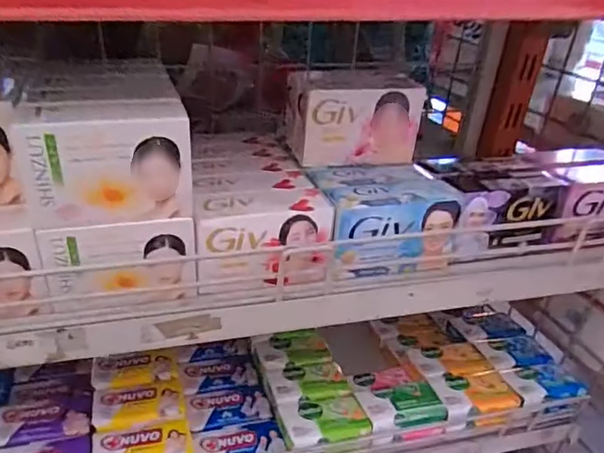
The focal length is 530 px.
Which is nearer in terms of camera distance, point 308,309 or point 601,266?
point 308,309

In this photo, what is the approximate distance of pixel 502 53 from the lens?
631 millimetres

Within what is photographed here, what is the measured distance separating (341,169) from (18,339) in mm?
262

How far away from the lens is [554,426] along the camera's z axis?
547 millimetres

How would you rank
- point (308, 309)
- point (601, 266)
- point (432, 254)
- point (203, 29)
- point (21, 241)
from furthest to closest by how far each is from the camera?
point (203, 29)
point (601, 266)
point (432, 254)
point (308, 309)
point (21, 241)

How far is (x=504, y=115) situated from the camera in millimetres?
656

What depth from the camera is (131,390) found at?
474 mm

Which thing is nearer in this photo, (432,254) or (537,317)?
(432,254)

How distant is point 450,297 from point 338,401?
0.522ft

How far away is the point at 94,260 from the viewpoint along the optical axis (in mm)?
323

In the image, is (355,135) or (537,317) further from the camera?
(537,317)

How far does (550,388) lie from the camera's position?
1.749ft

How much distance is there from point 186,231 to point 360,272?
0.13 metres

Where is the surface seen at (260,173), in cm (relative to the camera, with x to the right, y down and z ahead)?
(-3.2, -3.7, 41.0)

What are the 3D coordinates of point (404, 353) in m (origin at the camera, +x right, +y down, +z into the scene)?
(0.112, 0.144, 0.589)

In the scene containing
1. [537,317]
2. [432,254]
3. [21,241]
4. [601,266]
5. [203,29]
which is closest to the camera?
[21,241]

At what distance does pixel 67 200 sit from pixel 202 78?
11.09 inches

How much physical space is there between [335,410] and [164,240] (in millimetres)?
253

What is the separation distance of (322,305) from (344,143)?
129mm

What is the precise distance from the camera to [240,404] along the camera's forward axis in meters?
0.50

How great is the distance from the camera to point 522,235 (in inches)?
17.07

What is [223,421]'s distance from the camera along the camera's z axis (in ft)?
1.58

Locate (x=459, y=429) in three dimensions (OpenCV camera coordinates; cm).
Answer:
(15.3, 19.8, 50.7)
